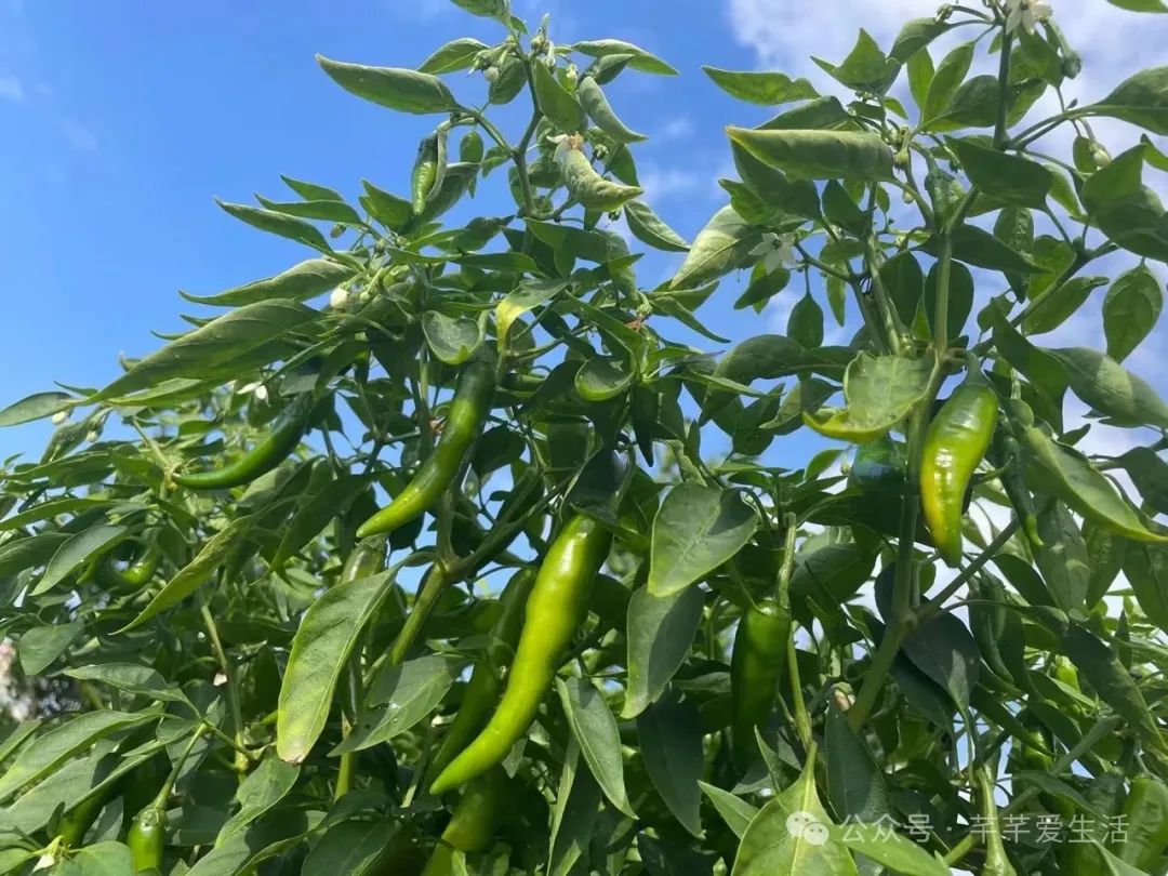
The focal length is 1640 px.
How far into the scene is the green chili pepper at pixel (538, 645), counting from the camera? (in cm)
Roughly 68.8 centimetres.
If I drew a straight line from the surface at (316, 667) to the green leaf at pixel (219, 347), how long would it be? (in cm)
Roughly 14.8 centimetres.
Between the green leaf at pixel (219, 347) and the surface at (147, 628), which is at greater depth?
The surface at (147, 628).
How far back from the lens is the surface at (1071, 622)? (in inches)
Roughly 27.5 inches.
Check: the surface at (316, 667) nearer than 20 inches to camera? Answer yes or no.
No.
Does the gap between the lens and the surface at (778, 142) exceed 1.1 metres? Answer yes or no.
No.
